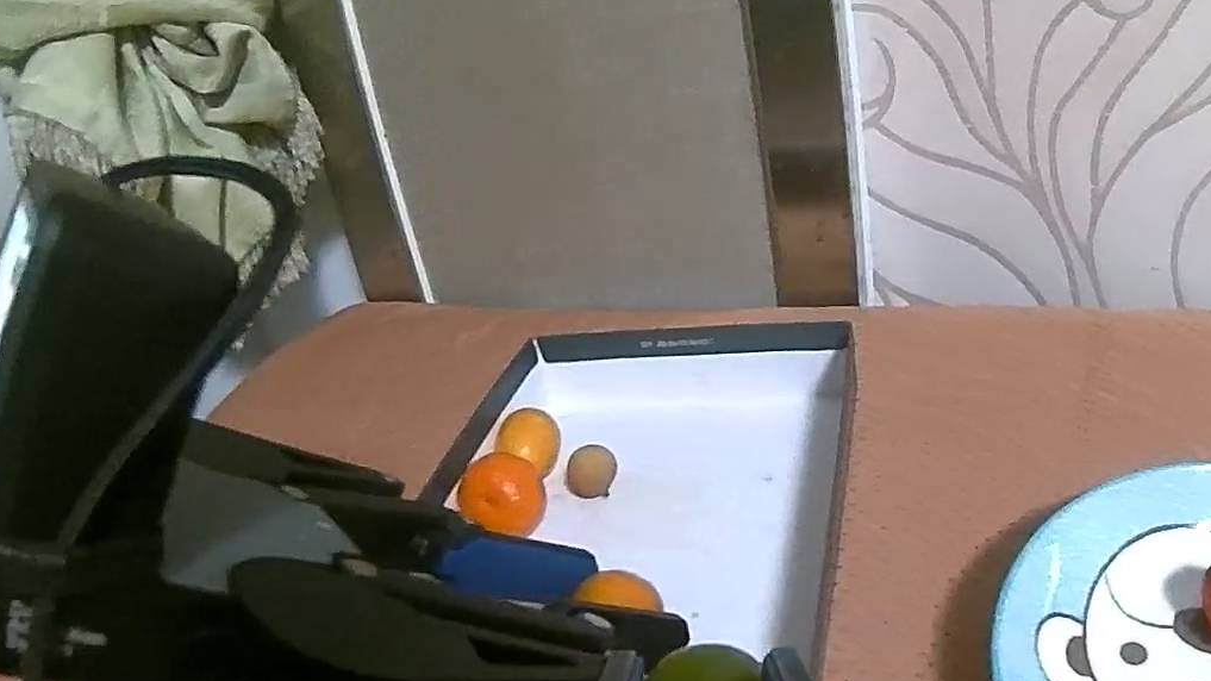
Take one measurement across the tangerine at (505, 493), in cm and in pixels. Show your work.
Real span ≈ 3.9 cm
Opposite edges: (461, 480), (546, 505)
Span in pixels = sqrt((546 - 461)^2 + (505 - 480)^2) = 89 px
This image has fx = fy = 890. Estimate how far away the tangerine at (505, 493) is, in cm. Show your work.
Distance from the camera = focal length * real span / span in pixels = 890 * 3.9 / 89 = 39.0 cm
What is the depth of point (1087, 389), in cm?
42.5
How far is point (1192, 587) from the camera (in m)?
0.30
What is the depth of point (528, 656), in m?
0.17
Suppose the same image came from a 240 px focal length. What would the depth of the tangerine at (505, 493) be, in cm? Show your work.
Distance from the camera = focal length * real span / span in pixels = 240 * 3.9 / 89 = 10.5 cm
